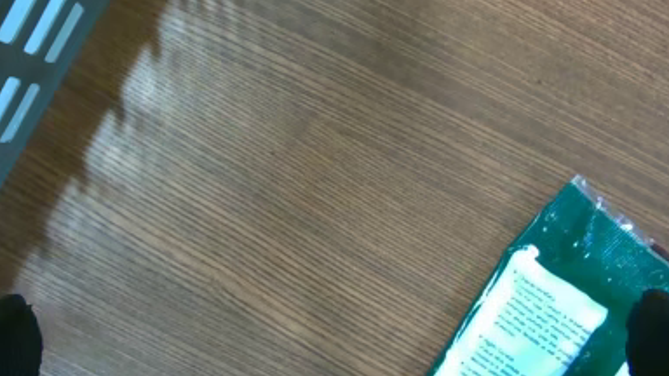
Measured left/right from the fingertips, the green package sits 0.094 metres to the right.
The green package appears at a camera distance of 0.267 metres.
